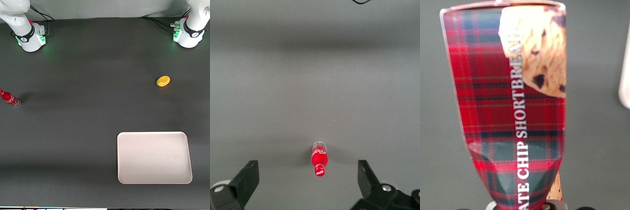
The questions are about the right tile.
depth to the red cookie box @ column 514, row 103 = 8.8 centimeters
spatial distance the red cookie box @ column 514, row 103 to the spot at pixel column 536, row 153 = 2.2 centimeters
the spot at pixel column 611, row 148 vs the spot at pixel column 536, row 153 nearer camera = the spot at pixel column 536, row 153
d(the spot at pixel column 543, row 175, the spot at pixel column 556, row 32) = 5.5 centimeters
